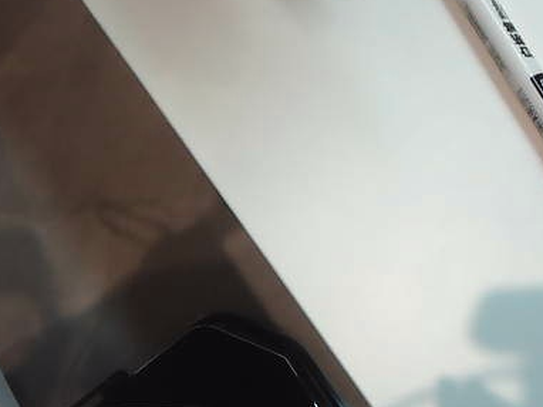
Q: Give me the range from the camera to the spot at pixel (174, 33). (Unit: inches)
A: 14.9
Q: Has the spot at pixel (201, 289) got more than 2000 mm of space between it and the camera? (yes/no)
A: no
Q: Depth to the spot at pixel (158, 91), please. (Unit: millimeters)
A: 375
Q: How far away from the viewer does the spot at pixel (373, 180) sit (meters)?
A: 0.323
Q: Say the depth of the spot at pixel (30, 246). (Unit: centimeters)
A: 137.6
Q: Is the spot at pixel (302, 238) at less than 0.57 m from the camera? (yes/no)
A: yes
